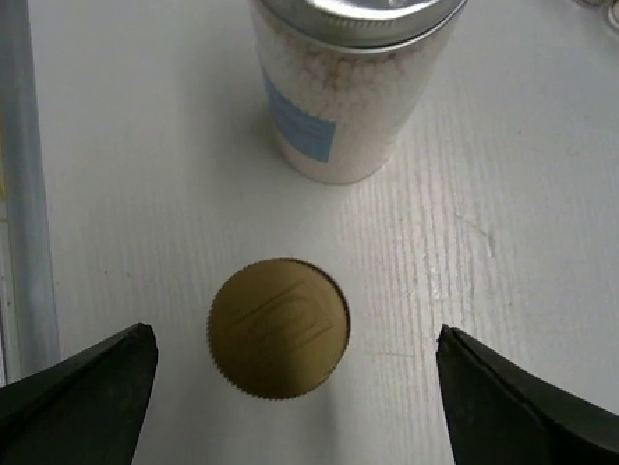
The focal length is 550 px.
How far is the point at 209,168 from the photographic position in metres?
0.266

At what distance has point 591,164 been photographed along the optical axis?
26.6 centimetres

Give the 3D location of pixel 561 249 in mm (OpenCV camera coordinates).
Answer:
(121, 8, 260)

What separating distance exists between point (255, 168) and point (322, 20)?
0.147 m

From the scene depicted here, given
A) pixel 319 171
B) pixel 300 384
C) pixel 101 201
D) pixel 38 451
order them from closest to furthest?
pixel 38 451 < pixel 300 384 < pixel 319 171 < pixel 101 201

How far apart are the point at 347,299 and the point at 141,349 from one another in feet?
0.444

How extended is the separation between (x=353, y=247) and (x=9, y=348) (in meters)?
0.169

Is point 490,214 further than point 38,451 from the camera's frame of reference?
Yes

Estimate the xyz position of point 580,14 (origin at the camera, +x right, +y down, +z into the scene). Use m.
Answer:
(0.135, -0.108, 0.278)

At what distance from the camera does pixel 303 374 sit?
0.347ft

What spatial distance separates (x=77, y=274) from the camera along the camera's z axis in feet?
0.848

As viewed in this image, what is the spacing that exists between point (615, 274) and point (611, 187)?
0.042 metres

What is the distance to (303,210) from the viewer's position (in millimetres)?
263

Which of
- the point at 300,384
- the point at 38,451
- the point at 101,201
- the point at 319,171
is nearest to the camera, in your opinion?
the point at 38,451

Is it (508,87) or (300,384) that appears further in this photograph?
(508,87)

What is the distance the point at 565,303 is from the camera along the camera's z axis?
25.6 cm

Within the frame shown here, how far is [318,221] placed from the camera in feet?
0.859

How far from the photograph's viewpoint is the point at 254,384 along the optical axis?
4.15 inches

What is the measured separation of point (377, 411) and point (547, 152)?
149mm

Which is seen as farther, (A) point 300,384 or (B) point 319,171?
(B) point 319,171

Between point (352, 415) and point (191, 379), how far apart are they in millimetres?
77

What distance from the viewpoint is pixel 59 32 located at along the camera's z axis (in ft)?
0.907

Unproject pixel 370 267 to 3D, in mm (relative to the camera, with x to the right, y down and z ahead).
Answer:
(29, 17, 259)
